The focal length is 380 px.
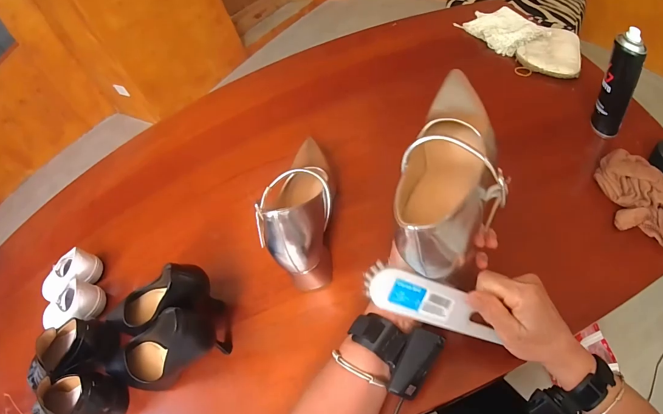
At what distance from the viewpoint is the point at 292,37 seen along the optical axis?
8.313ft

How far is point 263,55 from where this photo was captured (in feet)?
7.983

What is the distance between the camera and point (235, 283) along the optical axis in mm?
482

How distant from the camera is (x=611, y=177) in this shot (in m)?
0.411

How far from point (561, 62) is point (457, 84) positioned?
37.2 centimetres

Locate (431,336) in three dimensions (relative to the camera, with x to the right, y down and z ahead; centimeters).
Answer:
(9.4, 12.0, 32.4)

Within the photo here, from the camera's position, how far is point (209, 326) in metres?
0.379

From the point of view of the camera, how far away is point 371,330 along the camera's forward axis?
1.119 feet

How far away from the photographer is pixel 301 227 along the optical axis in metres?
0.387

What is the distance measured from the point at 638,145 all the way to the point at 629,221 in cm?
18.2

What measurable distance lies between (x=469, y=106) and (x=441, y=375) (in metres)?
0.304

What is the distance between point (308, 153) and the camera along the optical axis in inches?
21.82

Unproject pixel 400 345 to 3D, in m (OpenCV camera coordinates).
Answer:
(0.067, 0.134, 0.341)

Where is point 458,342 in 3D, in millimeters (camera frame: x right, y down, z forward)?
(155, 162, 414)

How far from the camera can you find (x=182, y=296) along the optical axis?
37.1 centimetres

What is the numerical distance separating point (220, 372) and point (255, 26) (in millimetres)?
2618

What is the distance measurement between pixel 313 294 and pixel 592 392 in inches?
13.34
